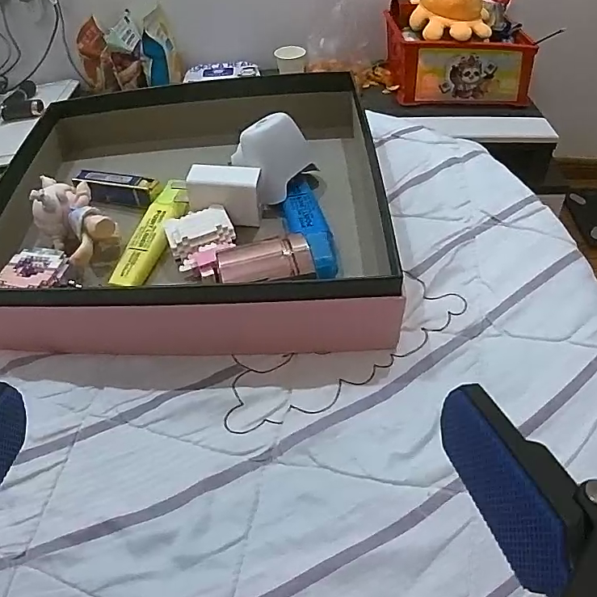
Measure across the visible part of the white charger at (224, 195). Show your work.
Real span: about 5.0 cm
Endpoints: (187, 193), (259, 198)
Apparent span = sqrt((259 - 187)^2 + (198 - 193)^2) = 72 px
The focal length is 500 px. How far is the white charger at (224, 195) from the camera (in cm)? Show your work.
Distance from the camera = focal length * real span / apparent span = 500 * 5.0 / 72 = 34.7 cm
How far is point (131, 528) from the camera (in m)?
0.219
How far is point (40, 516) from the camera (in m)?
0.226
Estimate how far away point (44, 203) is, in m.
0.336
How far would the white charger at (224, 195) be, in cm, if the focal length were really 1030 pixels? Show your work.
Distance from the camera = focal length * real span / apparent span = 1030 * 5.0 / 72 = 71.5 cm
